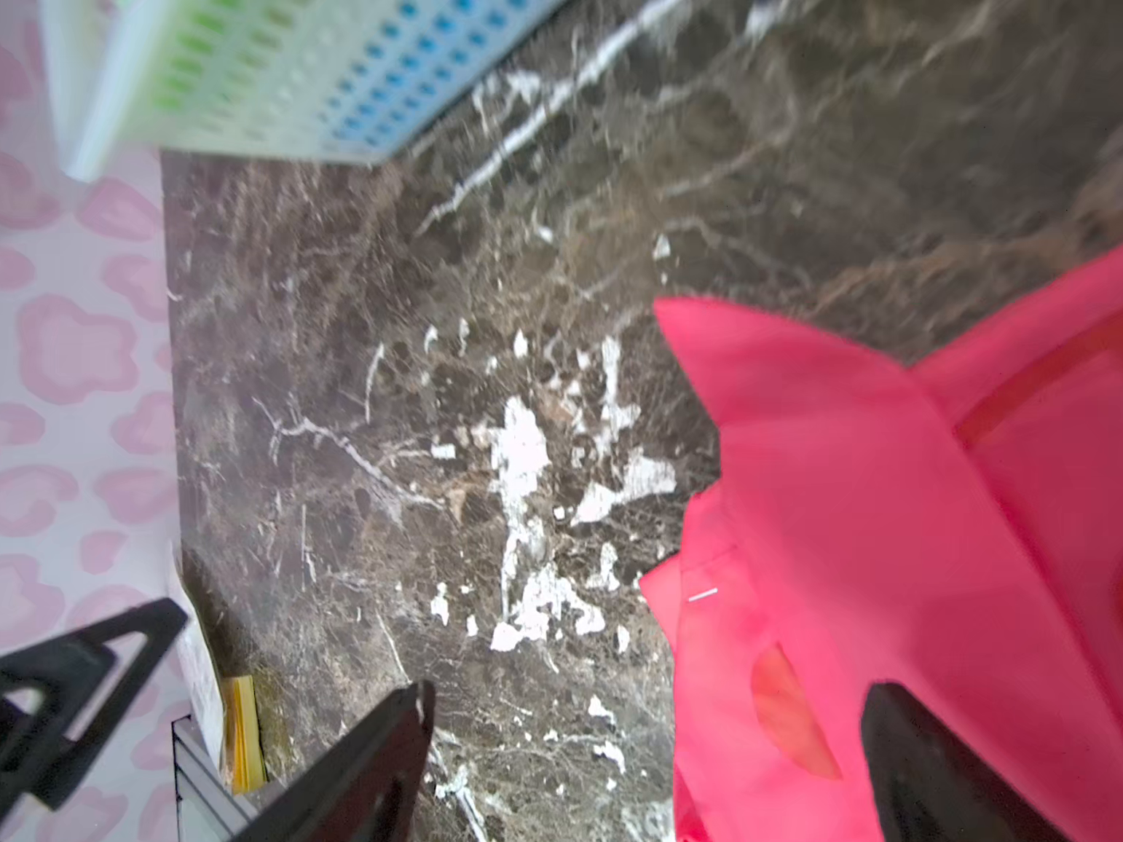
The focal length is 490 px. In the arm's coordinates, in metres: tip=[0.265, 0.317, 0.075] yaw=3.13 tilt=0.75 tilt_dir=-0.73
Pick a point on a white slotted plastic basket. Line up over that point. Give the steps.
White slotted plastic basket: at (314, 80)
Where the gripper would land: (749, 628)
Offset right in the image: about -0.130 m
Offset up in the image: about 0.163 m
Image right, in the arm's axes = (cos(yaw), sin(yaw)) = (cos(3.13), sin(3.13)) = (-1.000, 0.012)
Image up, in the arm's axes = (-sin(yaw), cos(yaw)) = (-0.012, -1.000)
Move = offset right * image right + offset up * image up = -0.130 * (-1.000, 0.012) + 0.163 * (-0.012, -1.000) = (0.128, -0.165) m
Goal = tip + move = (0.265, 0.317) + (0.128, -0.165) = (0.393, 0.152) m
Distance to move = sqrt(0.128^2 + (-0.165)^2) = 0.209 m
Already lined up (within 0.02 m)? 0.209 >= 0.02, so no
